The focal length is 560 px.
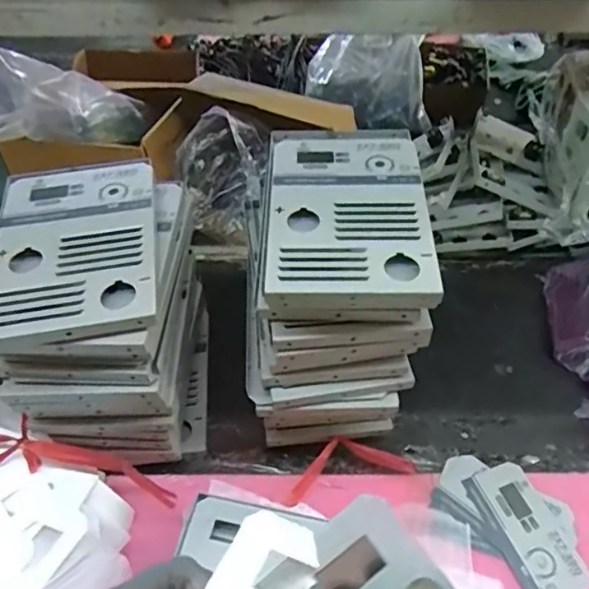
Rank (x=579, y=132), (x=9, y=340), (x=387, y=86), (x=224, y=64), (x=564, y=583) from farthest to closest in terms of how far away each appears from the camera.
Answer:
(x=224, y=64) > (x=387, y=86) > (x=579, y=132) > (x=564, y=583) > (x=9, y=340)

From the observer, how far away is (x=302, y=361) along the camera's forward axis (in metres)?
0.557

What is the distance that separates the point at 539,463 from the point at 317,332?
13.61 inches

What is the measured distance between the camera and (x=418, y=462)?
65.9 cm

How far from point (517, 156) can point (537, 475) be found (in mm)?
570

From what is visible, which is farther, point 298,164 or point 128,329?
point 298,164

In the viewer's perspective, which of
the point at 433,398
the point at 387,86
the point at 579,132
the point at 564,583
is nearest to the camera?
the point at 564,583

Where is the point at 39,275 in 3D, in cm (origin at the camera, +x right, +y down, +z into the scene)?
(-23.6, -1.7, 52.3)

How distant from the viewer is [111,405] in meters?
0.562

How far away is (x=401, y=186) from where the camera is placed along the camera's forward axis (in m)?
0.557

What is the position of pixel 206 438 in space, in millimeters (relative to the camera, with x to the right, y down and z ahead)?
(-108, 179, 691)

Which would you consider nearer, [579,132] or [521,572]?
[521,572]

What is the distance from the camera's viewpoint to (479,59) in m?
1.184

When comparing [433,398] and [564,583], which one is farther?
[433,398]

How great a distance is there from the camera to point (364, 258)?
1.599ft

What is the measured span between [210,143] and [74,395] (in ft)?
1.394

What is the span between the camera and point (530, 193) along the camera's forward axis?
3.072 feet

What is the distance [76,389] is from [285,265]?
9.30 inches

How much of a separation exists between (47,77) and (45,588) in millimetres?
670

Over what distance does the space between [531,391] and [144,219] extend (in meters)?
0.535

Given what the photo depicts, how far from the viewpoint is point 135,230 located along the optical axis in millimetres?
547

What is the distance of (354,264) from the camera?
0.484 m

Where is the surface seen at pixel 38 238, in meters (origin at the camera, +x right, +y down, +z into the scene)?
(-0.251, -0.054, 0.553)
